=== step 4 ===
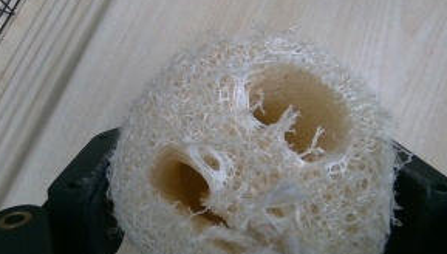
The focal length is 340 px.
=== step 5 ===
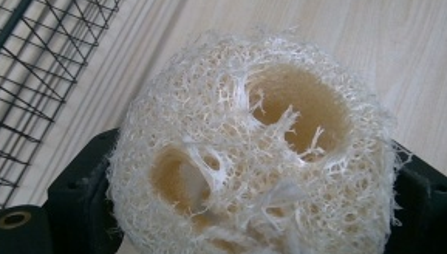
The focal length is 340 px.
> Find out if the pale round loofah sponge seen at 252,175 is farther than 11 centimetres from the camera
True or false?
false
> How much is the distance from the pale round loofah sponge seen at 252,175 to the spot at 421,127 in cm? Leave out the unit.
19.0
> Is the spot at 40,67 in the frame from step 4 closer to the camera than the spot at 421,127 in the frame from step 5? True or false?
true
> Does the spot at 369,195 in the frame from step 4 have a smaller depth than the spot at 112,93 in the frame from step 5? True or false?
true
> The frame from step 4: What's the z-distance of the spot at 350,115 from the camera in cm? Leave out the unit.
7.0
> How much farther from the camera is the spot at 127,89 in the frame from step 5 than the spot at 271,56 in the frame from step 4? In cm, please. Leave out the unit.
12.6
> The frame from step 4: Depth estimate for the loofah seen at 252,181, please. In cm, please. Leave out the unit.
6.4
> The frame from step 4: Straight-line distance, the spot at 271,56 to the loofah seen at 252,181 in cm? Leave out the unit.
2.8
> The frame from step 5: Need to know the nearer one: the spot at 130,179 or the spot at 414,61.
spot at 130,179
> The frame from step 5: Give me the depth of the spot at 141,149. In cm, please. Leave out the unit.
6.8
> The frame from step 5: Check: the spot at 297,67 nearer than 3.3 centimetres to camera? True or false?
false
